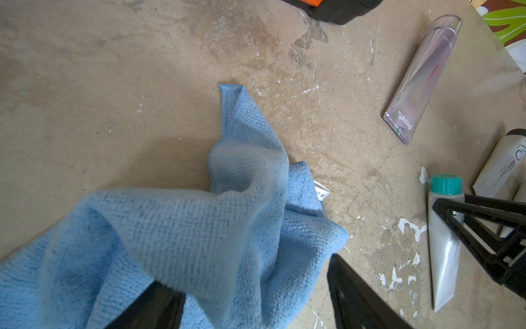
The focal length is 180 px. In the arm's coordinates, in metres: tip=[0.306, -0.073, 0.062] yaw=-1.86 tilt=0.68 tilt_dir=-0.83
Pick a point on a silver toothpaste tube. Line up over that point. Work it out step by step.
Silver toothpaste tube: at (404, 112)
Going straight down, the gripper lands at: (235, 237)
Error right in the picture ≈ 0.199 m
Error up in the picture ≈ 0.116 m
Picture right, in the arm's axes = (cos(yaw), sin(yaw)) = (cos(-1.86), sin(-1.86)) = (-0.285, -0.958)
Picture up, in the arm's axes = (-sin(yaw), cos(yaw)) = (0.958, -0.285)
Move = error right × picture right + error up × picture up = 0.199 × (-0.285, -0.958) + 0.116 × (0.958, -0.285) = (0.054, -0.224) m
Goal = tip + move = (0.306, -0.073) + (0.054, -0.224) = (0.360, -0.297) m
Length of the move = √(0.054² + (-0.224)²) = 0.230 m
Lined up already (within 0.02 m)? 0.230 ≥ 0.02, so no
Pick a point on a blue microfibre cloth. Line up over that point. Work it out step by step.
Blue microfibre cloth: at (189, 234)
Going straight down, the gripper lands at: (235, 237)
Error right in the picture ≈ -0.036 m
Error up in the picture ≈ 0.022 m
Picture right, in the arm's axes = (cos(yaw), sin(yaw)) = (cos(-1.86), sin(-1.86)) = (-0.285, -0.958)
Picture up, in the arm's axes = (-sin(yaw), cos(yaw)) = (0.958, -0.285)
Move = error right × picture right + error up × picture up = -0.036 × (-0.285, -0.958) + 0.022 × (0.958, -0.285) = (0.031, 0.028) m
Goal = tip + move = (0.306, -0.073) + (0.031, 0.028) = (0.337, -0.045) m
Length of the move = √(0.031² + 0.028²) = 0.042 m
Lined up already (within 0.02 m)? 0.042 ≥ 0.02, so no
